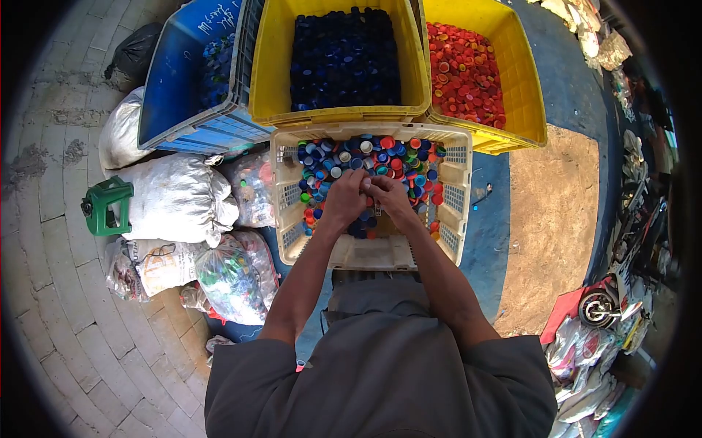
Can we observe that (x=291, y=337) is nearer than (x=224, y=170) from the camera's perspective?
Yes

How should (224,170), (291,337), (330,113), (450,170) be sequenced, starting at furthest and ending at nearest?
(224,170) → (450,170) → (330,113) → (291,337)

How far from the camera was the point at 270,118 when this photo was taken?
456 millimetres

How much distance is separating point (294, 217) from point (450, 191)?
1.451 feet

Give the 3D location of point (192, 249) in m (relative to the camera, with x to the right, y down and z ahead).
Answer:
(-0.925, 0.179, 1.144)

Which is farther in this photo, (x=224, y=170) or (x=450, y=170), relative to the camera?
(x=224, y=170)

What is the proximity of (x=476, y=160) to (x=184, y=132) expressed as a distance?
147.2 cm

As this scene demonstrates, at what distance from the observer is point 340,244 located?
654 mm

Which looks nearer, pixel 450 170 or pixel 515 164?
pixel 450 170

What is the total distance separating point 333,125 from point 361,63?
33.5 cm

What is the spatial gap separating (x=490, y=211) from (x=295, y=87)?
4.308ft

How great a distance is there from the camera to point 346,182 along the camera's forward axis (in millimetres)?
413

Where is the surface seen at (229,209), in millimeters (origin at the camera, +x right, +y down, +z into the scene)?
(-572, -55, 1023)

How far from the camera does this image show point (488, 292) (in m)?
1.274

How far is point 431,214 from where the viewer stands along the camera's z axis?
0.672 meters

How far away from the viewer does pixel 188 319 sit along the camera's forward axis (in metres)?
1.377

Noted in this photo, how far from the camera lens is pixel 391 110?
0.434 metres

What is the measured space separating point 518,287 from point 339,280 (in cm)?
152.9

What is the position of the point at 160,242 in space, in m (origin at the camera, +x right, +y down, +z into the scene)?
(-1.011, 0.122, 0.928)

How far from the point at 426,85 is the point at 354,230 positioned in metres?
0.460

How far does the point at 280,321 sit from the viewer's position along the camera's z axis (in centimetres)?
33.9

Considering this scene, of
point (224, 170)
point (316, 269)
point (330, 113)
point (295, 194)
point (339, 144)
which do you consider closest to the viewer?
point (316, 269)

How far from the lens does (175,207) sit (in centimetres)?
69.7
